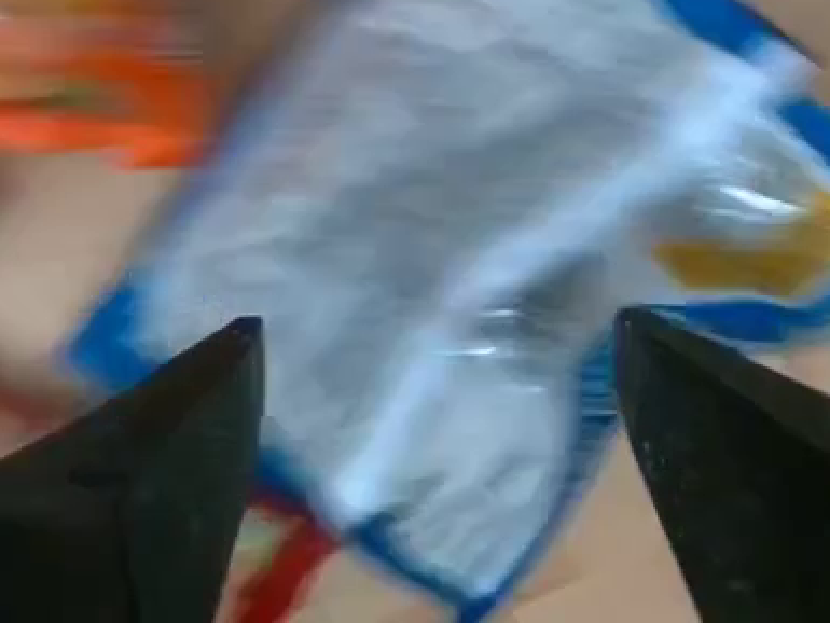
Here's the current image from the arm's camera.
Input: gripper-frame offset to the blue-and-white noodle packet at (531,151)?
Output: Right 2.2 cm, up 2.1 cm, forward 4.6 cm.
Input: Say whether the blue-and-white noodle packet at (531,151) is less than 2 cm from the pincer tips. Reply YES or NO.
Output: NO.
